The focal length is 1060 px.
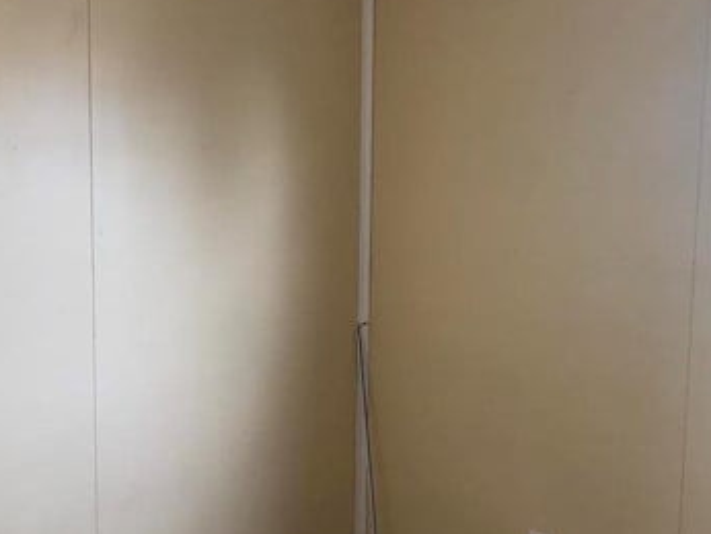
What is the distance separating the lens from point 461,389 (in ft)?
11.8

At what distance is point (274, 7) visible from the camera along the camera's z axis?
329cm

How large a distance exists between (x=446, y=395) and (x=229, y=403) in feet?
2.53

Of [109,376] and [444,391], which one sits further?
[444,391]

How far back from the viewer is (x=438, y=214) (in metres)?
3.58

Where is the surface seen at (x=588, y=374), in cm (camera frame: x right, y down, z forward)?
(73, 34, 330)

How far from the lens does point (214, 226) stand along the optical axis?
3.21 m

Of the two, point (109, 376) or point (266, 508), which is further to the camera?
point (266, 508)

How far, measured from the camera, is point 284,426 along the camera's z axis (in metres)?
3.55

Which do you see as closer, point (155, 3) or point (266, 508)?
point (155, 3)

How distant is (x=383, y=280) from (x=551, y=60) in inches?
38.7

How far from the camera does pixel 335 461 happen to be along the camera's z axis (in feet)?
12.4

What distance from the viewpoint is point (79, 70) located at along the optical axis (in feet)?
8.99

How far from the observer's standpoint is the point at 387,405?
12.4 feet

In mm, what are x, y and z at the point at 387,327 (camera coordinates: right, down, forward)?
(114, 215, 3759)

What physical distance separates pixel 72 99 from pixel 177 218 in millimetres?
499

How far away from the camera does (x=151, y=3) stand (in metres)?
2.90

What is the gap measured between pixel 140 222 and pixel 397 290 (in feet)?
3.54

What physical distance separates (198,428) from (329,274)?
0.74 meters

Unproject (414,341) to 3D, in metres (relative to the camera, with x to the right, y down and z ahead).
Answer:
(0.20, 0.26, 3.69)

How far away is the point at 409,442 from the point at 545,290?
2.57ft
